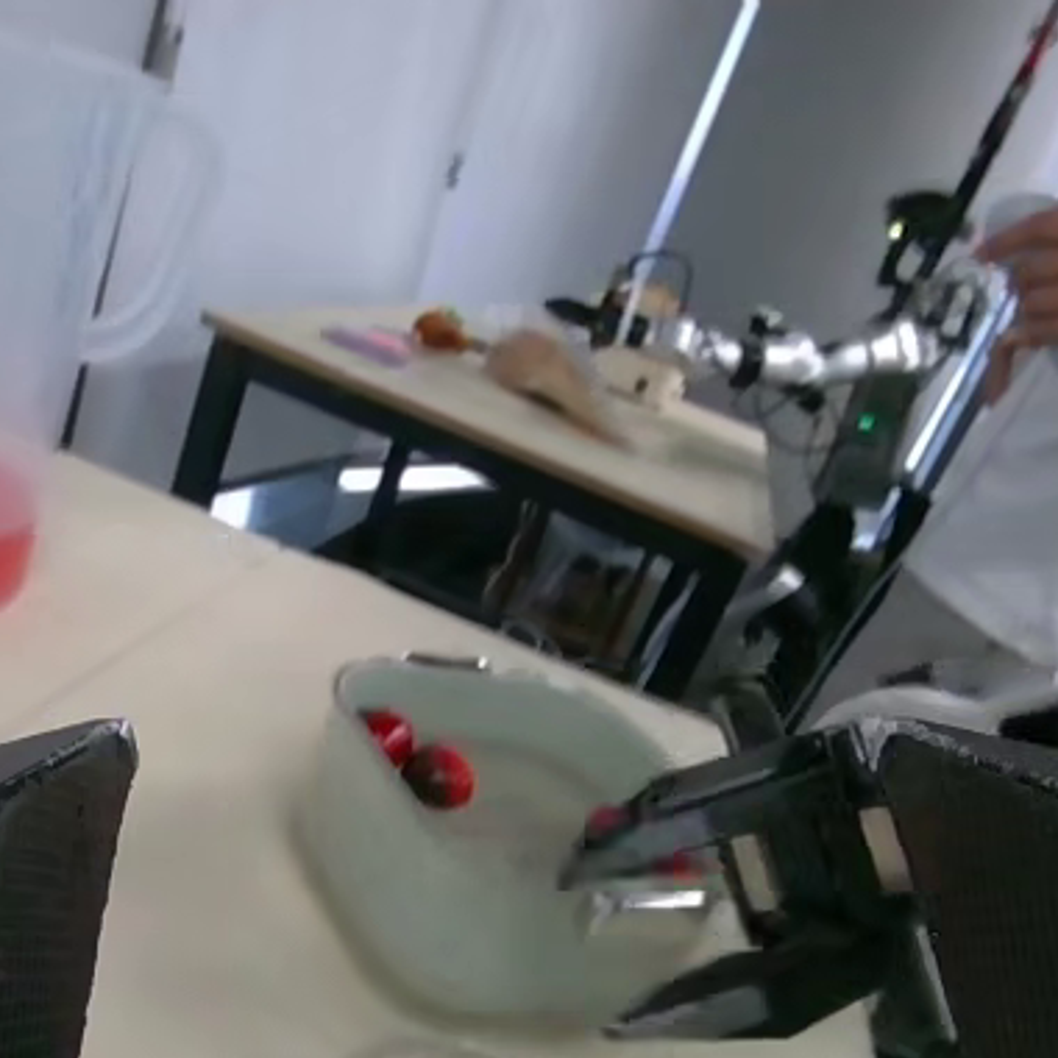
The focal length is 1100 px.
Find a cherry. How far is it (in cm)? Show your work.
Pixel: (441, 778)
Edges: (416, 752), (468, 803)
Size in the image = sqrt((468 - 416)^2 + (803 - 752)^2) = 73 px
Physical size ≈ 2.9 cm
Distance from the camera = focal length * physical size / size in the image = 1100 * 2.9 / 73 = 43.7 cm
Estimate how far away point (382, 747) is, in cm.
44.2
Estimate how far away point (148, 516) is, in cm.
74.9
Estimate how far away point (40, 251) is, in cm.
48.7
